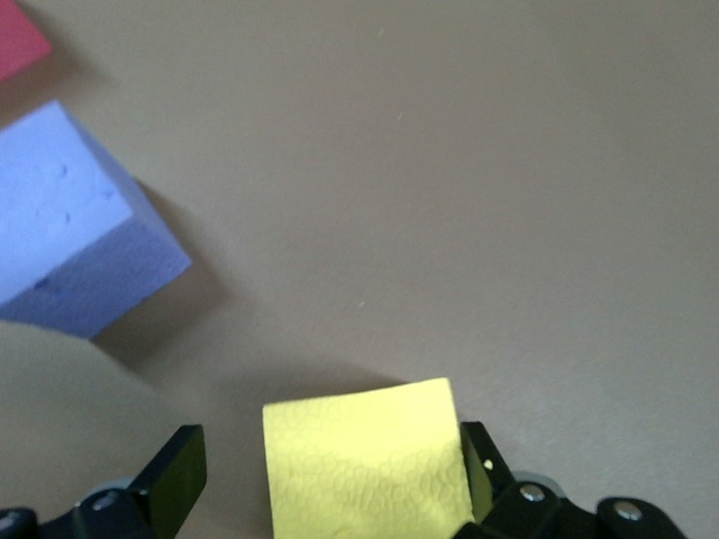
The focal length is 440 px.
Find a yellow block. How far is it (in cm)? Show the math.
Location: (365, 465)
Opposite edges: (270, 485), (462, 455)
Apparent size = √((462 - 270)² + (485 - 455)²) = 194 px
Physical size ≈ 5.7 cm
Distance = focal length × physical size / apparent size = 440 × 5.7 / 194 = 12.9 cm
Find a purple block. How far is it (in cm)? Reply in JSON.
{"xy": [88, 249], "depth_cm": 15.1}
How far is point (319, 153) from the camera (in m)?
0.23
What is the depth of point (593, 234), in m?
0.22
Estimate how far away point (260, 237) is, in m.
0.21
